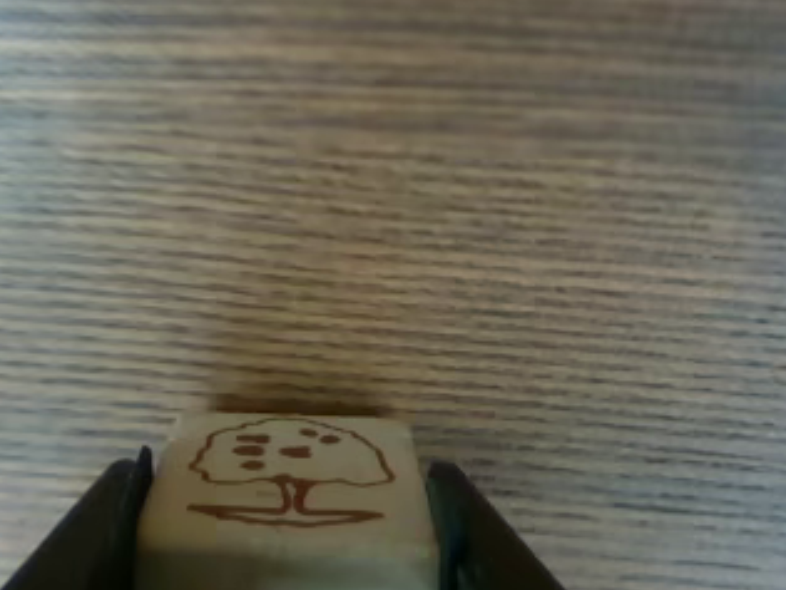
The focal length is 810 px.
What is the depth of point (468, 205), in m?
0.104
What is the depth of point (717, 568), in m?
0.111
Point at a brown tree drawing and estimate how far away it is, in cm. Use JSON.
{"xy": [299, 454], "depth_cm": 9.5}
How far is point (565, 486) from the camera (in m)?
0.110
